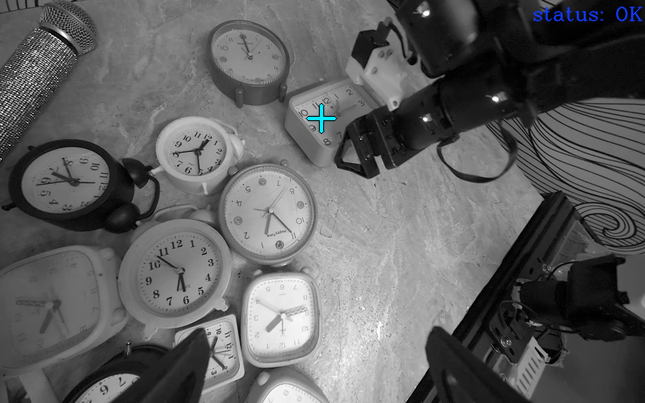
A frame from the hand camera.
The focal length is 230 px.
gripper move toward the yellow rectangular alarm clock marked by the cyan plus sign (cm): right 0.4 / up 4.5 / forward 28.7
